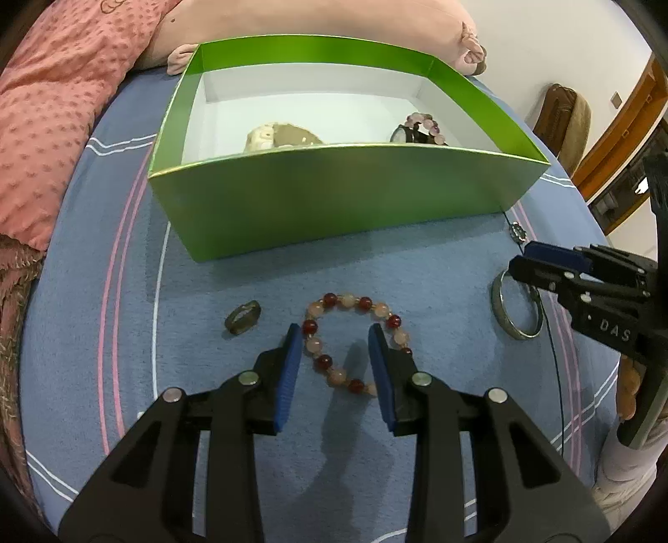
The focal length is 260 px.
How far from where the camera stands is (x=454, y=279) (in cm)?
16.2

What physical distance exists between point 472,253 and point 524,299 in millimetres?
63

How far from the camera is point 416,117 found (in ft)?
0.552

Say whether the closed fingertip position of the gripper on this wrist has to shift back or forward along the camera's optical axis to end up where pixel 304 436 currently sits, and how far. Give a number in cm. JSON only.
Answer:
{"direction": "back", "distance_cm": 2.6}

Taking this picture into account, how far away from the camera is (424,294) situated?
0.152m

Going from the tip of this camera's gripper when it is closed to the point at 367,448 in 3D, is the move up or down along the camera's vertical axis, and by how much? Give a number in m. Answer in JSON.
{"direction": "down", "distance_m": 0.058}

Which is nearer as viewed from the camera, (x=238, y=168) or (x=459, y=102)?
(x=238, y=168)

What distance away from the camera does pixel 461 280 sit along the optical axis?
162mm

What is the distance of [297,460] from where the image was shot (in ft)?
0.322

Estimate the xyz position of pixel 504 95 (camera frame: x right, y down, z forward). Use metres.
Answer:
(0.638, -0.638, 0.644)

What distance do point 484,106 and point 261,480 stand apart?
34.7 cm

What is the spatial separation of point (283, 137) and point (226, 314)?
0.124 m

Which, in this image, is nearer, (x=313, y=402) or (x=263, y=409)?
(x=263, y=409)

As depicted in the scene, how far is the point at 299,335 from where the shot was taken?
11.6 cm

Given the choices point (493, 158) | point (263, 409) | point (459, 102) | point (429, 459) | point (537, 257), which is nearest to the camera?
point (429, 459)

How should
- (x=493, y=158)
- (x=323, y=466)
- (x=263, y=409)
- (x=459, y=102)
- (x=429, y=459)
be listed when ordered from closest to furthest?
(x=429, y=459) → (x=263, y=409) → (x=323, y=466) → (x=493, y=158) → (x=459, y=102)

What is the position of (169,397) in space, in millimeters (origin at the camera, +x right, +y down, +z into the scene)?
(-53, 42, 62)

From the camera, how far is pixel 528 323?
0.157m

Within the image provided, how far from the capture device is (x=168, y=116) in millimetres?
90

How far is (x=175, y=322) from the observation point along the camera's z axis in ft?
0.387

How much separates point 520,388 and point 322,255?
0.170 meters

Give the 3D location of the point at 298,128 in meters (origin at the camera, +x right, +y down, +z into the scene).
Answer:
(-0.025, -0.098, 0.163)

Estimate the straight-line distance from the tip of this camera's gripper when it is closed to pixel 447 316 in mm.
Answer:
74

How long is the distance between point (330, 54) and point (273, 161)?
0.706ft

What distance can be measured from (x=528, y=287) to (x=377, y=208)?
0.507 ft

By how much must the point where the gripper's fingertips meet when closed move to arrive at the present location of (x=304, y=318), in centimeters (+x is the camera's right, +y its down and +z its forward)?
(-1.5, -0.7, 0.3)
